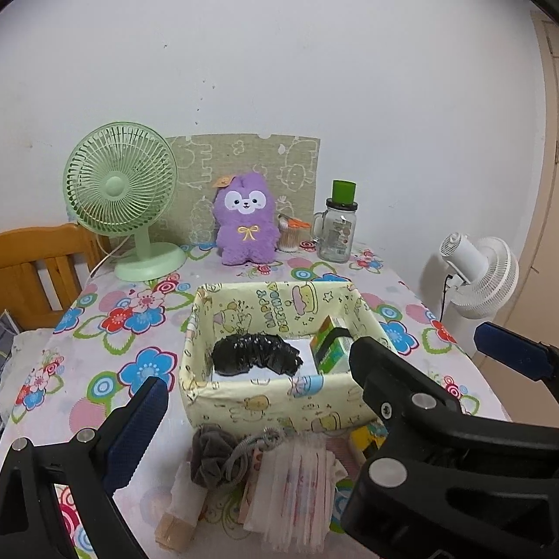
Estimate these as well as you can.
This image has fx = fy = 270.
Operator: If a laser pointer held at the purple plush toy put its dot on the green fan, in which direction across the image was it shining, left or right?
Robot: left
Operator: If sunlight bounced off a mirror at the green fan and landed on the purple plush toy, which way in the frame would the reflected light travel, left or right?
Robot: right
